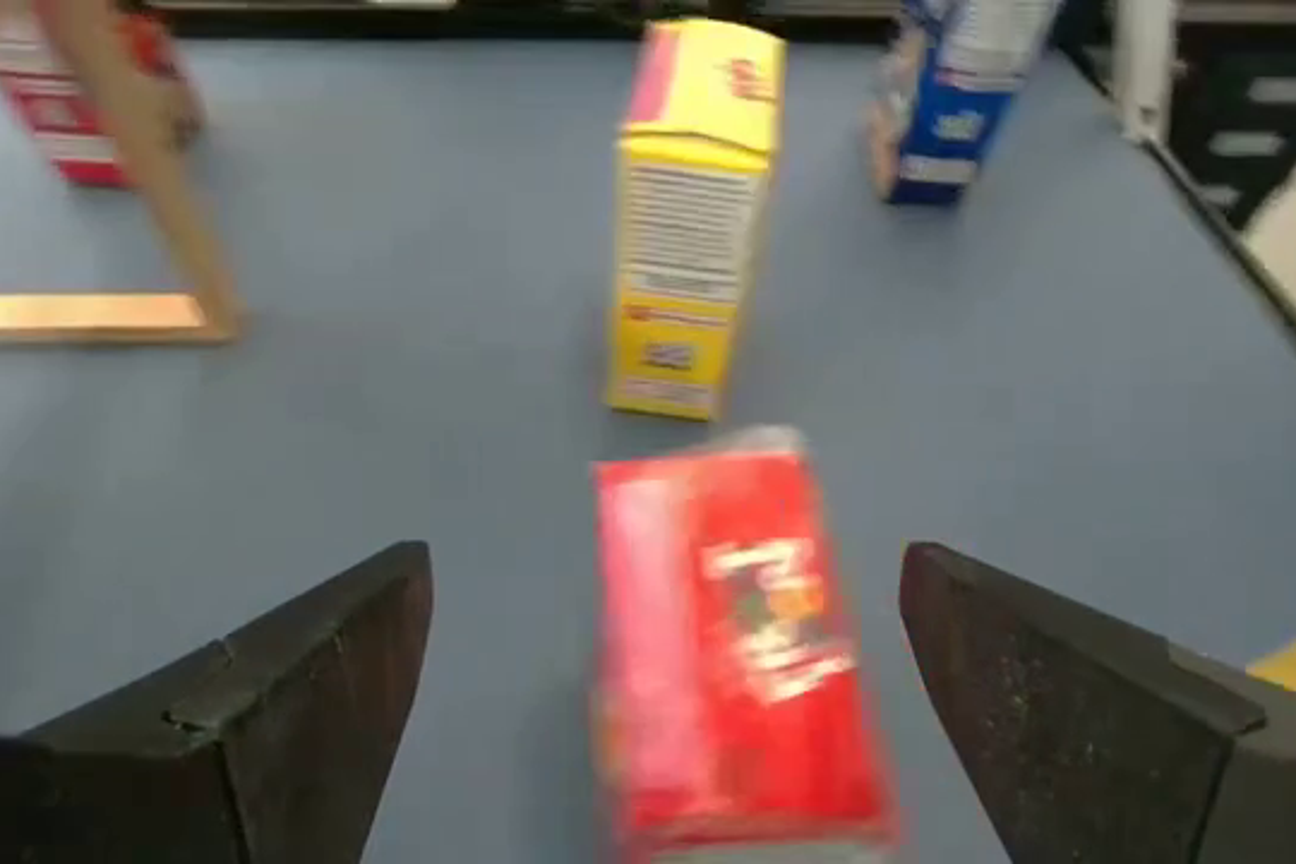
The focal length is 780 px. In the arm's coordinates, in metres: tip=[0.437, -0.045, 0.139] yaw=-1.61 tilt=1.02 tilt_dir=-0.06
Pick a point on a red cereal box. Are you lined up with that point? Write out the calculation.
Red cereal box: pixel (740, 735)
Where the gripper would land if lowered vertically: (657, 641)
Offset right in the image ≈ 0.013 m
Offset up in the image ≈ -0.016 m
Image right, in the arm's axes = (cos(yaw), sin(yaw)) = (cos(-1.61), sin(-1.61)) = (-0.039, -0.999)
Image up, in the arm's axes = (-sin(yaw), cos(yaw)) = (0.999, -0.039)
Move = offset right × image right + offset up × image up = 0.013 × (-0.039, -0.999) + (-0.016) × (0.999, -0.039) = (-0.016, -0.012) m
New position = tip + move = (0.437, -0.045) + (-0.016, -0.012) = (0.421, -0.057) m
Distance to move = √((-0.016)² + (-0.012)²) = 0.02000 m
Lined up (within 0.02 m)? 0.02000 ≥ 0.02, so no
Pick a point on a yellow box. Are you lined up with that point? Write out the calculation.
Yellow box: pixel (702, 121)
Where the gripper would land if lowered vertically: (657, 641)
Offset right in the image ≈ 0.018 m
Offset up in the image ≈ 0.151 m
Image right, in the arm's axes = (cos(yaw), sin(yaw)) = (cos(-1.61), sin(-1.61)) = (-0.039, -0.999)
Image up, in the arm's axes = (-sin(yaw), cos(yaw)) = (0.999, -0.039)
Move = offset right × image right + offset up × image up = 0.018 × (-0.039, -0.999) + 0.151 × (0.999, -0.039) = (0.150, -0.024) m
New position = tip + move = (0.437, -0.045) + (0.150, -0.024) = (0.587, -0.069) m
Distance to move = √(0.150² + (-0.024)²) = 0.152 m
Lined up (within 0.02 m)? 0.152 ≥ 0.02, so no
